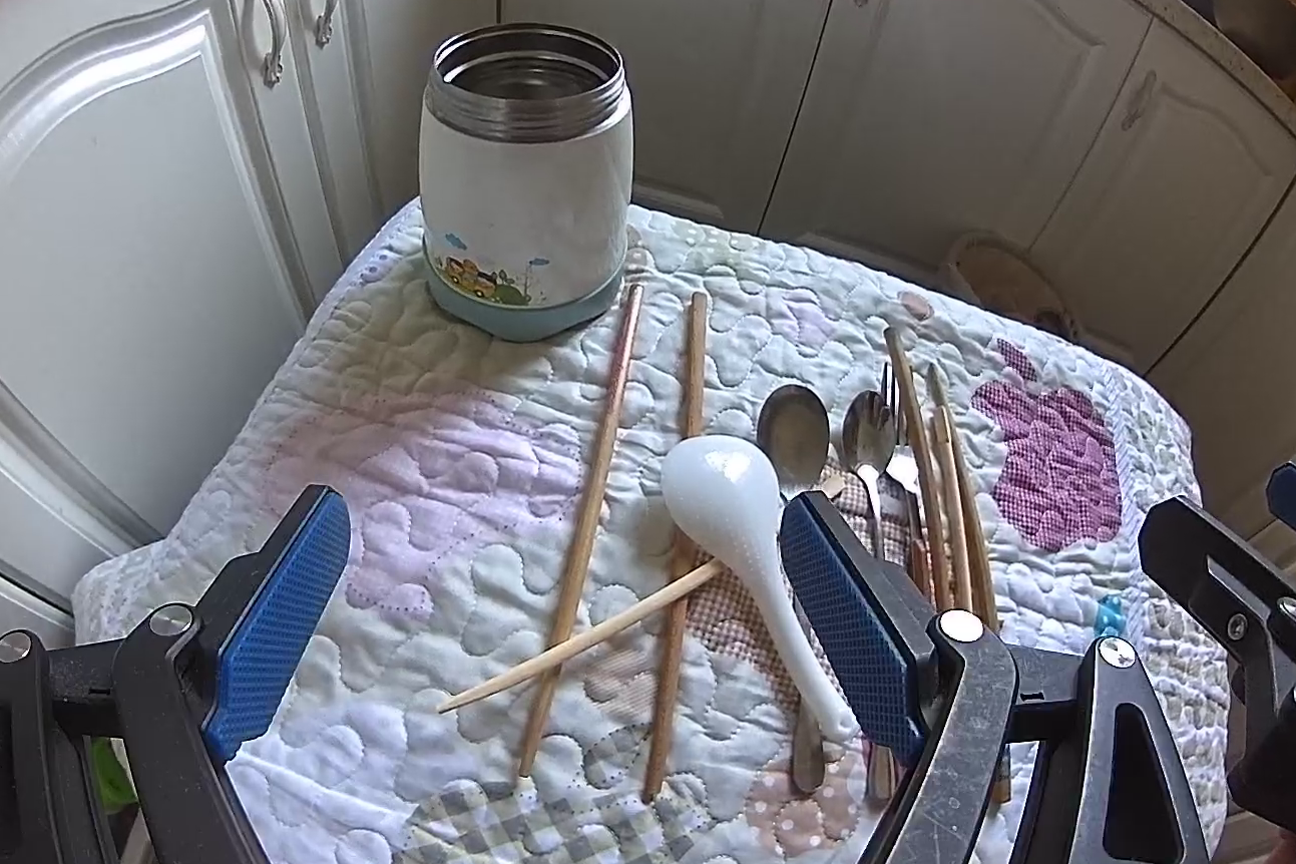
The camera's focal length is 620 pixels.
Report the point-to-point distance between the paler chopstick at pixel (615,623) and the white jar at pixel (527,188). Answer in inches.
Roughly 6.7 inches
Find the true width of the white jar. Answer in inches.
Roughly 3.7 inches
